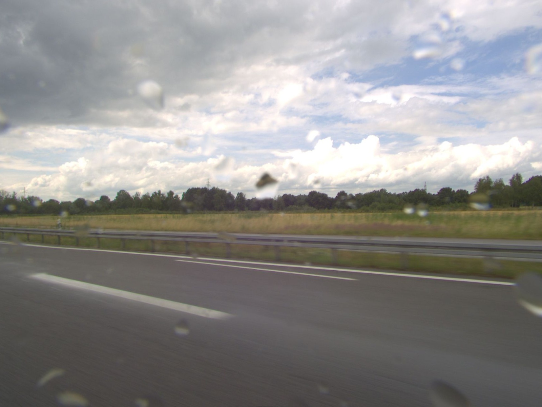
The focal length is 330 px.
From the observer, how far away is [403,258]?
32.4 ft

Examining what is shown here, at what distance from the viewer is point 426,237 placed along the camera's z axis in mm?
17698

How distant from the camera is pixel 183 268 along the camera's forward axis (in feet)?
30.4

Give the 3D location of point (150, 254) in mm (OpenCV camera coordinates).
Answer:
(-4558, 1861, 12447)

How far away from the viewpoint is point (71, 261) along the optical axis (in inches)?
414

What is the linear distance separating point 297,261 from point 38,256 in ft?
30.6

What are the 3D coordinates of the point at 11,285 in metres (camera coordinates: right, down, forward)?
(-5.58, 1.68, 6.98)

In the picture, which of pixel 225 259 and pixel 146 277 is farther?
pixel 225 259

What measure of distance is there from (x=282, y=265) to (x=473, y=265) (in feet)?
17.0

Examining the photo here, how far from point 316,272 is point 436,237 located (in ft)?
37.6

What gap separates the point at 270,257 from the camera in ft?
38.1

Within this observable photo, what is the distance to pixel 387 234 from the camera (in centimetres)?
1999

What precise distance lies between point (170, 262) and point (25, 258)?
5298 millimetres

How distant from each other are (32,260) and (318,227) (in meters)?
17.4

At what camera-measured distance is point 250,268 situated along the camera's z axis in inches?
368

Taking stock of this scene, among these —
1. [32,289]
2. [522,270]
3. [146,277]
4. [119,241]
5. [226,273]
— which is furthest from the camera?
[119,241]

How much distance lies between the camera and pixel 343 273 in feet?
28.3

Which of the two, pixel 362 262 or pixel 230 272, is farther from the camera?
pixel 362 262

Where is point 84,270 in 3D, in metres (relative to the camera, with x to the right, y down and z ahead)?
(-5.08, 1.73, 8.88)

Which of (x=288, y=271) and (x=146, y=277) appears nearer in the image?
(x=146, y=277)

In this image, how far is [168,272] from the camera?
853cm

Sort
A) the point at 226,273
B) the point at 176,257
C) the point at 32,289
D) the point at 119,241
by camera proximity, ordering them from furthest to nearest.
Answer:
the point at 119,241 > the point at 176,257 > the point at 226,273 > the point at 32,289

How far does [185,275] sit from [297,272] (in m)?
2.85
